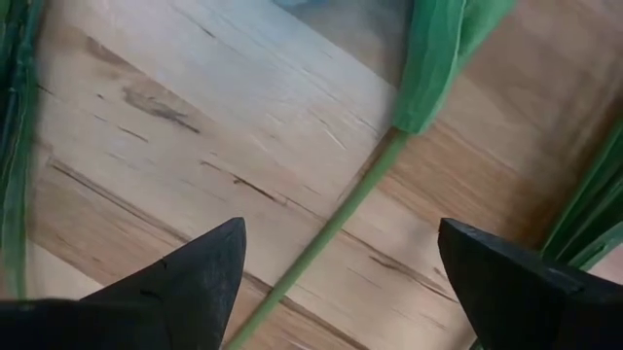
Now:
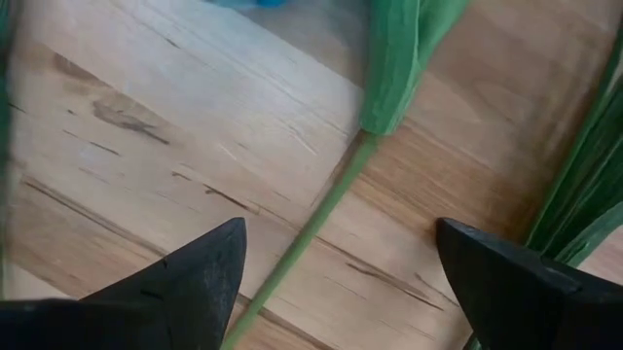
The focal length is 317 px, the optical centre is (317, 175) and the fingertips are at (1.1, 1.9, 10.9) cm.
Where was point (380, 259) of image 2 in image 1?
[402, 254]
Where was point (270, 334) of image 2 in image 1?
[290, 322]
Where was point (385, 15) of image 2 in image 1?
[428, 18]
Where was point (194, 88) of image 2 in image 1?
[228, 79]
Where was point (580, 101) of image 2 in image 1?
[606, 108]
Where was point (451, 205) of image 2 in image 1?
[474, 205]
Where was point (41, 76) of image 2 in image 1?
[72, 59]
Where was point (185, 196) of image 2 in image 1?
[212, 185]
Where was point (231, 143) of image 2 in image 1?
[262, 135]
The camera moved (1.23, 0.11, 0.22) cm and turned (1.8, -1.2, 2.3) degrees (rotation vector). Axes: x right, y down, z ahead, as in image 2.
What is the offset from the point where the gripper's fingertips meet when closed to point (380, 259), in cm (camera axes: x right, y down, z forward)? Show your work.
Same point in image 1: (402, 254)
Lens distortion: small
Without the rotation = (402, 254) rotated by (-1.8, 1.2, -2.3) degrees = (413, 261)
Parallax in x = 413 − 380 = 33 px
Pixels from centre = 413 − 317 = 96 px
Depth = (focal length × move right − pixels from centre × move ahead) / parallax = (317 × 1.23 − 96 × 0.22) / 33 = (389.91 − 21.12) / 33 = 368.79 / 33 = 11.2 cm
Right of the camera = (x − centre x) × depth / focal length = (380 − 317) × 11.2 / 317 = 2.2 cm
Down from the camera = (y − centre y) × depth / focal length = (259 − 175) × 11.2 / 317 = 3.0 cm
Offset = (right, down, depth) − fingertips = (2.2, 3.0, 11.2) − (1.1, 1.9, 10.9) = (1.1, 1.1, 0.3) cm
Between the fingers? maybe
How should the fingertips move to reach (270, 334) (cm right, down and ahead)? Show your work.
Same point in image 1: (290, 322)
Lens distortion: small
Without the rotation = (290, 322) rotated by (-1.8, 1.2, -2.3) degrees = (303, 335)
Parallax in x = 303 − 270 = 33 px
Pixels from centre = 303 − 317 = -14 px
Depth = (focal length × move right − pixels from centre × move ahead) / parallax = (317 × 1.23 − (-14) × 0.22) / 33 = (389.91 − (-3.08)) / 33 = 392.99 / 33 = 11.9 cm
Right of the camera = (x − centre x) × depth / focal length = (270 − 317) × 11.9 / 317 = -1.8 cm
Down from the camera = (y − centre y) × depth / focal length = (334 − 175) × 11.9 / 317 = 6.0 cm
Offset = (right, down, depth) − fingertips = (-1.8, 6.0, 11.9) − (1.1, 1.9, 10.9) = (-2.9, 4.1, 1.0) cm
Between the fingers? no
